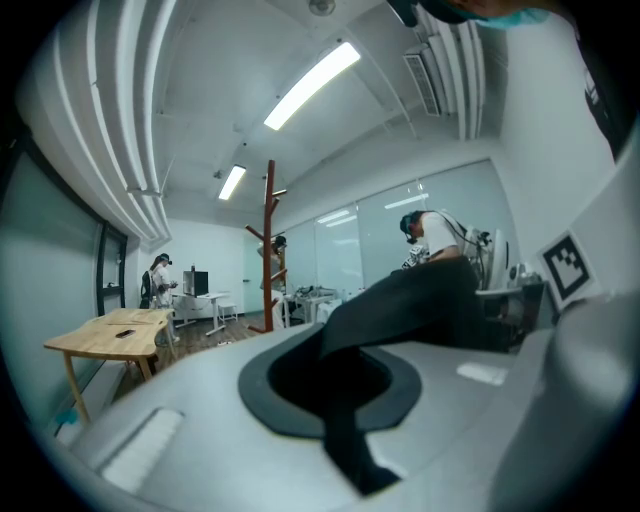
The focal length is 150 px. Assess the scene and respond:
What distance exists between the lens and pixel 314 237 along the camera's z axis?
3.40 metres

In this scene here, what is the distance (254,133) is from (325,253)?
2.62m

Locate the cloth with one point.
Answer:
[405,305]

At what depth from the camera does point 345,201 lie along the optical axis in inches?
114.37

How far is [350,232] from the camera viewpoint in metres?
2.77

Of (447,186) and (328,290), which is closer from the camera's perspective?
(447,186)

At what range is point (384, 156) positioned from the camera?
2.38 m

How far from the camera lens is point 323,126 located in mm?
2107

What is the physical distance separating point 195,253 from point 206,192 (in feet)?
5.55

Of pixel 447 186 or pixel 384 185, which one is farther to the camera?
pixel 384 185

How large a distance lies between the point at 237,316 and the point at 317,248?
118.72 inches

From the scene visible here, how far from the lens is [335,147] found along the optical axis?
260.2cm

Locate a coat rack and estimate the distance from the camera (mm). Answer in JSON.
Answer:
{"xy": [269, 250], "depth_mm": 630}

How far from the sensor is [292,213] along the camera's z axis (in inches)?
159.86

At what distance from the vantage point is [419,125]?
6.188ft

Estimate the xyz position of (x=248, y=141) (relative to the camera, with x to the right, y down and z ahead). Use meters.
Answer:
(-1.310, -1.980, 2.207)

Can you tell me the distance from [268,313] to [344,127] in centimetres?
290.1

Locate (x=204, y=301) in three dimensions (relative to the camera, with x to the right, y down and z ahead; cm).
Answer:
(-300.8, 129.5, 321.5)

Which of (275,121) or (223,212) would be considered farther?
(223,212)
